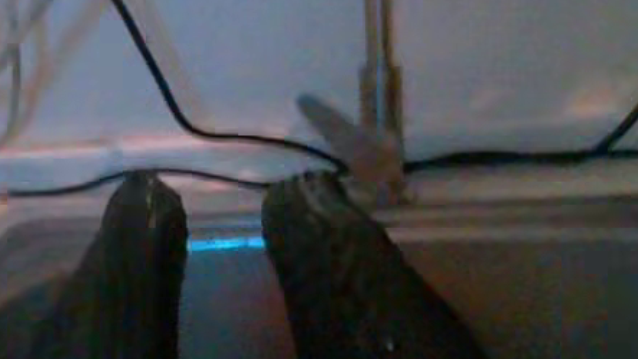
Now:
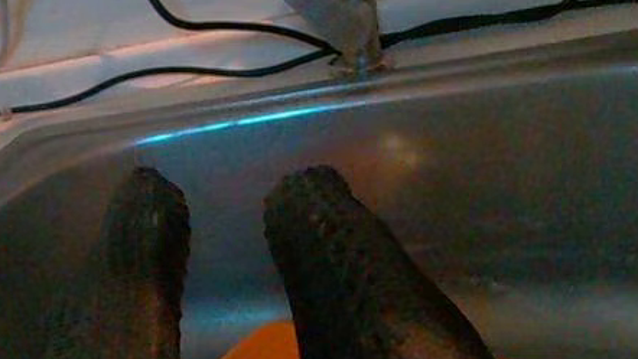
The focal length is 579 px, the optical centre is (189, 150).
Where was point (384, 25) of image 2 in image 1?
[408, 153]
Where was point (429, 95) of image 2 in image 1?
[455, 238]
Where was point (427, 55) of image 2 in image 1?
[452, 190]
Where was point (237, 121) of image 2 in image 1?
[247, 241]
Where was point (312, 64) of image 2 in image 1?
hidden
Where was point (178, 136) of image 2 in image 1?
hidden
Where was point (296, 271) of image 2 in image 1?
on the gripper
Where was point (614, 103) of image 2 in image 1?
out of view
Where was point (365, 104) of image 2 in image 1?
hidden
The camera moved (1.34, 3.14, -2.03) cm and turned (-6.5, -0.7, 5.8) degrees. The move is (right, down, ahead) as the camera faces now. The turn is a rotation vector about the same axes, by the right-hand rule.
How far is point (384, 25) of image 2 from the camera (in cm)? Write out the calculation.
Match in image 1: (408, 153)
Lens distortion: small
With the camera's turn undone = (408, 153) rotated by (6.5, 0.7, -5.8) degrees = (414, 64)
Parallax in y = 64 - 25 = 39 px
Pixels from centre = 64 - 150 = -86 px
Depth = (focal length × move down - pixels from centre × move ahead) / parallax = (579 × 3.14 - (-86) × (-2.03)) / 39 = (1818.06 - 174.58) / 39 = 1643.48 / 39 = 42.1 cm
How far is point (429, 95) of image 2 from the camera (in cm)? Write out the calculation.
Match in image 1: (455, 238)
Lens distortion: small
With the camera's turn undone = (455, 238) rotated by (6.5, 0.7, -5.8) degrees = (466, 145)
Parallax in y = 145 - 95 = 50 px
Pixels from centre = 145 - 150 = -5 px
Depth = (focal length × move down - pixels from centre × move ahead) / parallax = (579 × 3.14 - (-5) × (-2.03)) / 50 = (1818.06 - 10.15) / 50 = 1807.91 / 50 = 36.2 cm
